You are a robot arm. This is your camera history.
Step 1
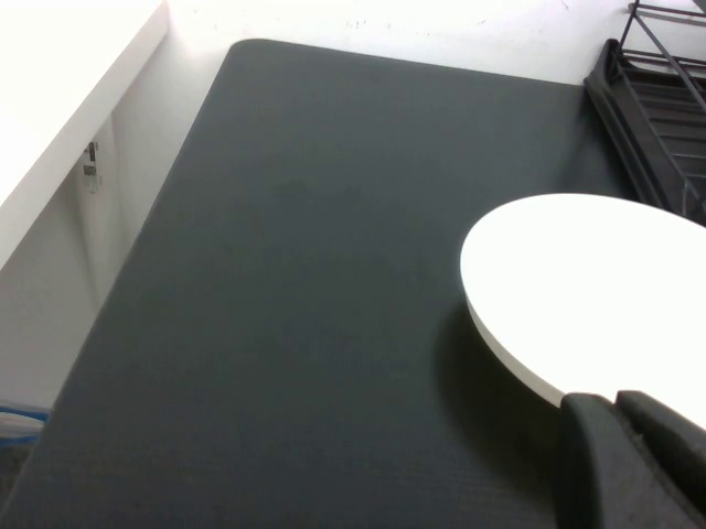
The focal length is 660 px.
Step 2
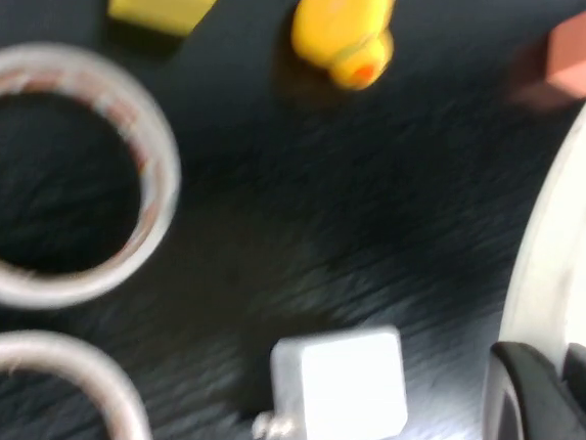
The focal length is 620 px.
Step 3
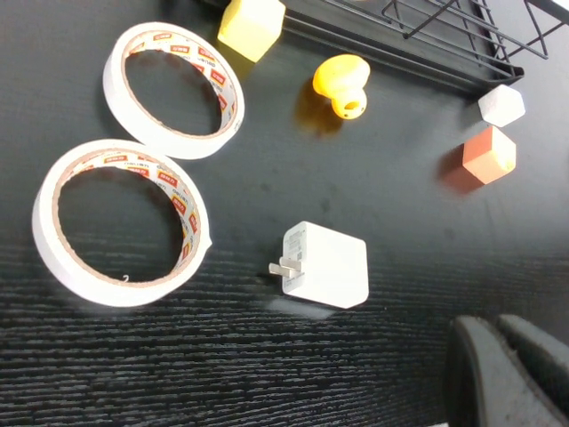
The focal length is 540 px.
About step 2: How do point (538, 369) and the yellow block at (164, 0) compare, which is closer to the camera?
Point (538, 369)
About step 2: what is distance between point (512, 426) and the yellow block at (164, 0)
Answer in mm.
Around 241 mm
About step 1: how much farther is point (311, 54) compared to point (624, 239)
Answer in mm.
Around 241 mm
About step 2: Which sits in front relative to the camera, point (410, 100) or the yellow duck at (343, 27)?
The yellow duck at (343, 27)
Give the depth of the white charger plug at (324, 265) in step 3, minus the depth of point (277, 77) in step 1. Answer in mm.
-235 mm
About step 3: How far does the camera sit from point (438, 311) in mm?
Around 451 mm
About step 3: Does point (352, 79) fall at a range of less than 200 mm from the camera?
No
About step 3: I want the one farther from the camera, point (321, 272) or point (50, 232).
Point (321, 272)
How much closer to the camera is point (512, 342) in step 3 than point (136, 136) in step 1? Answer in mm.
596 mm
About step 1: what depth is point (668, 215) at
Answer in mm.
Around 404 mm
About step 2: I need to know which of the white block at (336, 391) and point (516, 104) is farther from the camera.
Point (516, 104)
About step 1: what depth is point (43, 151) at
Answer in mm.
Around 426 mm
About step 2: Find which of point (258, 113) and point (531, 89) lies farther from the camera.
Point (531, 89)
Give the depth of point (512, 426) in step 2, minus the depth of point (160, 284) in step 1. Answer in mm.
-283 mm
